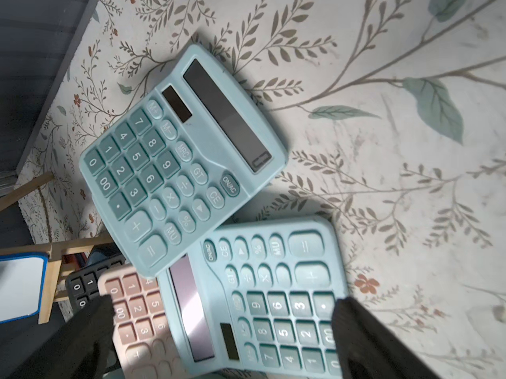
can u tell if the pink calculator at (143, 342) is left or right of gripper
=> left
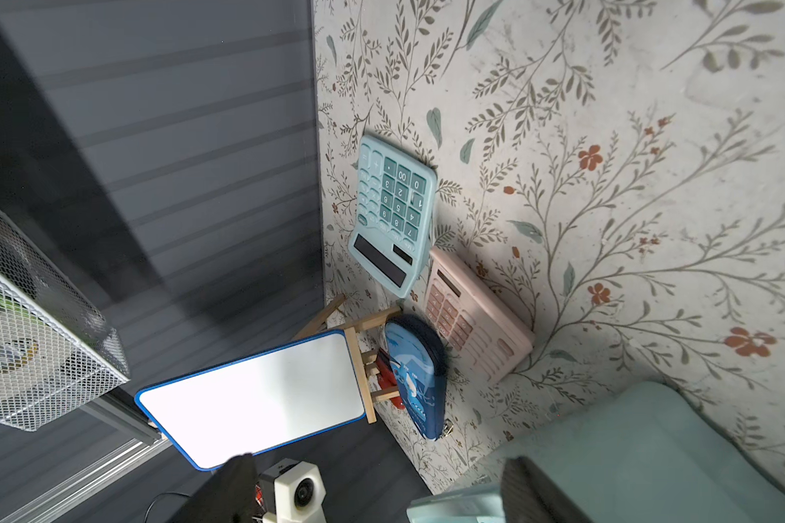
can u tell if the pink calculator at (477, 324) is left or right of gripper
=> right
